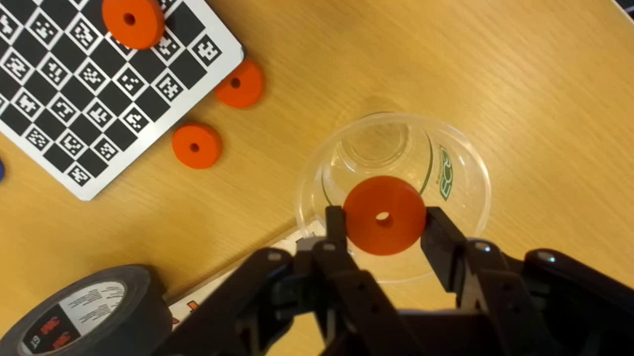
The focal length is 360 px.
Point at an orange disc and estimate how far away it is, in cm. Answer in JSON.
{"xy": [384, 205], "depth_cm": 16.1}
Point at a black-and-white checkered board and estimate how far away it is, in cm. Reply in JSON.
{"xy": [95, 95], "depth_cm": 26.5}
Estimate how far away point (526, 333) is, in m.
0.08
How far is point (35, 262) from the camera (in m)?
0.36
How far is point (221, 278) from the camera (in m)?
0.34
